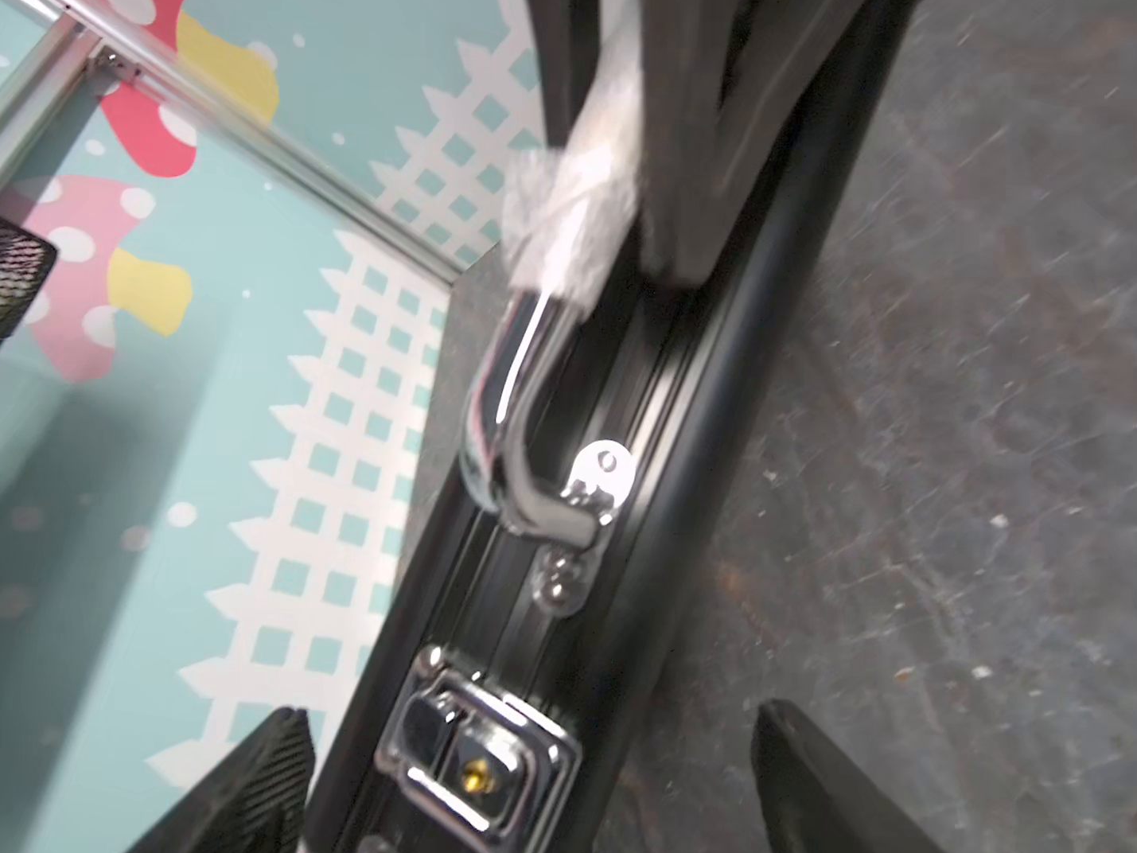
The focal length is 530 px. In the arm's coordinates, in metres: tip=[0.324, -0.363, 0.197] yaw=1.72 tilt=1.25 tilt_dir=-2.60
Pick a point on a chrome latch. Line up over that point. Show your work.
Chrome latch: at (476, 769)
Going straight down, the gripper lands at: (633, 748)
Error right in the image: about -0.023 m
Error up in the image: about -0.004 m
Image right, in the arm's axes = (cos(yaw), sin(yaw)) = (cos(1.72), sin(1.72)) = (-0.149, 0.989)
Image up, in the arm's axes = (-sin(yaw), cos(yaw)) = (-0.989, -0.149)
Move = error right * image right + error up * image up = -0.023 * (-0.149, 0.989) + (-0.004) * (-0.989, -0.149) = (0.007, -0.022) m
Target = tip + move = (0.324, -0.363) + (0.007, -0.022) = (0.331, -0.385) m
Distance to move = sqrt(0.007^2 + (-0.022)^2) = 0.023 m
Lined up before moving (within 0.02 m)? 0.023 >= 0.02, so no
